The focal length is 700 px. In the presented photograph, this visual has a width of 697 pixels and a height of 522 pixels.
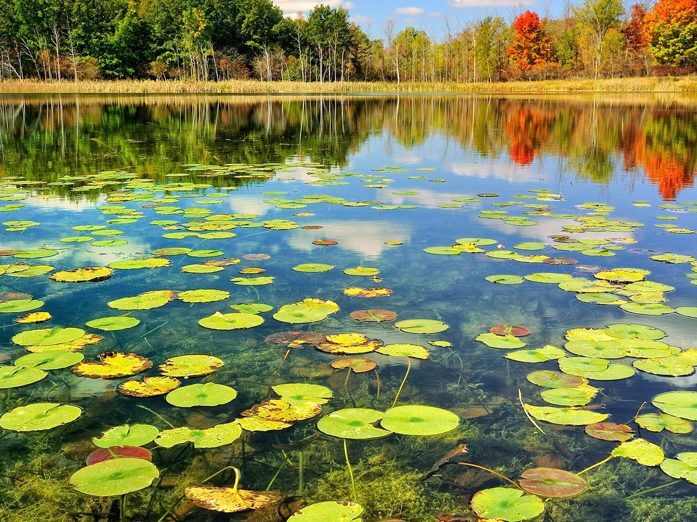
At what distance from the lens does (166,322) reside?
330 centimetres

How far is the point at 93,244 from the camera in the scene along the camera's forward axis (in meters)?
4.83

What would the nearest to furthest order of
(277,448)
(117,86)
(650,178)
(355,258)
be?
(277,448) < (355,258) < (650,178) < (117,86)

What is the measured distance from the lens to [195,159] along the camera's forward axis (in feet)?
34.2

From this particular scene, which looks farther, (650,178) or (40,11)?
(40,11)

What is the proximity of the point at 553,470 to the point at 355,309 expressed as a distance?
1.63 m

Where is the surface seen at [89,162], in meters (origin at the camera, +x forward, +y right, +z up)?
(9.85, -3.64, 1.38)

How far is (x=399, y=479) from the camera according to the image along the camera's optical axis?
2.03m

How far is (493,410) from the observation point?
2.45 metres

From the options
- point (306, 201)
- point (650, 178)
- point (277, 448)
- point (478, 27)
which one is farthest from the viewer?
point (478, 27)

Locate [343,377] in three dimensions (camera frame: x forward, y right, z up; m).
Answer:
(2.72, -0.02, -0.45)

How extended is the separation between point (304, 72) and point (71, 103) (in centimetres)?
2896

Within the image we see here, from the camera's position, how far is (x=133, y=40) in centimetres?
5123

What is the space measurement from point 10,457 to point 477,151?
34.3ft

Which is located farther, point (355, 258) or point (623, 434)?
point (355, 258)

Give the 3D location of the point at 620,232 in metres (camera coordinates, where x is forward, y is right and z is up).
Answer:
(5.39, 2.11, 0.22)

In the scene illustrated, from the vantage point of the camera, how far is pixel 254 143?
13.2 m

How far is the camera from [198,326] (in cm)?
326

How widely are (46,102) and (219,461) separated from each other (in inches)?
1253

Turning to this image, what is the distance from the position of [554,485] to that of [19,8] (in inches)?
2161

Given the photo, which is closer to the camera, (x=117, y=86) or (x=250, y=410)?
(x=250, y=410)

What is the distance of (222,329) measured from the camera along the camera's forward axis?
126 inches

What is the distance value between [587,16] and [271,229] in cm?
6053
